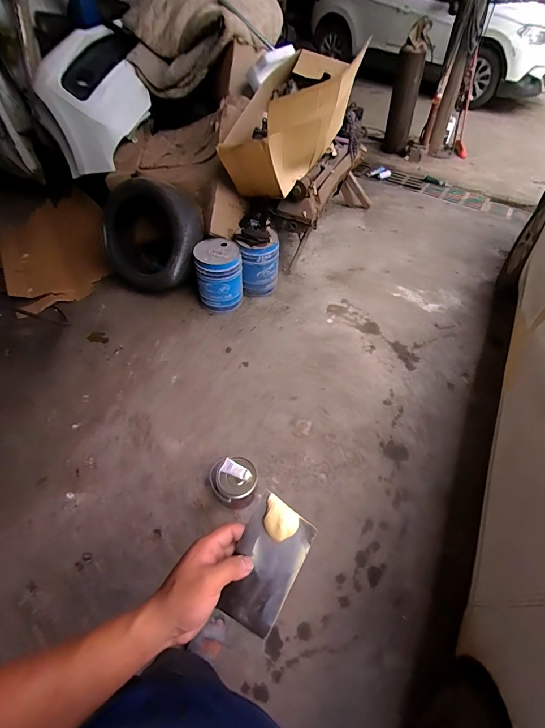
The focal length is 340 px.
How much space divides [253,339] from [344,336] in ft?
1.841

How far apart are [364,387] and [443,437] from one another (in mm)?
445

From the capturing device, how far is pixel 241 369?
73.53 inches

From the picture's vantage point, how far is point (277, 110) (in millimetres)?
1640

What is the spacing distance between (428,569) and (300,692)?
591mm

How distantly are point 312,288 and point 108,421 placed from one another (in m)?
1.542

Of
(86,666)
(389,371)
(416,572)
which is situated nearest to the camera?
(86,666)

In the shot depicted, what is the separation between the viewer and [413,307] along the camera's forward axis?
229.8cm

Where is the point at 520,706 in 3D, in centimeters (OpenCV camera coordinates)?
(43.8, 60.4, 60.0)

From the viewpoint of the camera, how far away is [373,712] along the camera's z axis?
102.9cm

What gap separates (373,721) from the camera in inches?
40.05

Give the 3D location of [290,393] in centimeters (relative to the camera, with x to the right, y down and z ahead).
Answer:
(9.7, 15.4, 179.2)

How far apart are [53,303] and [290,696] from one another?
2.182 meters

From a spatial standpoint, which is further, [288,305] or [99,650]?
[288,305]

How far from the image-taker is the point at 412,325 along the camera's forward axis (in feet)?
7.108

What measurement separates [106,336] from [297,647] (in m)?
1.734

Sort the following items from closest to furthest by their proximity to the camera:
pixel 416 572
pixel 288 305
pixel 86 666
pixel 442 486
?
pixel 86 666 → pixel 416 572 → pixel 442 486 → pixel 288 305

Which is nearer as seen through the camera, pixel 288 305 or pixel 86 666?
pixel 86 666

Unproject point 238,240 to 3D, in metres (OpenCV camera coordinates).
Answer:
(-0.202, -0.737, 2.036)

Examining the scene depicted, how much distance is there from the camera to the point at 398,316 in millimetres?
2218

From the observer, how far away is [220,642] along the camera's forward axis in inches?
42.44

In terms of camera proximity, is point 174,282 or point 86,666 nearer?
point 86,666

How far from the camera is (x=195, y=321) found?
2.095 m
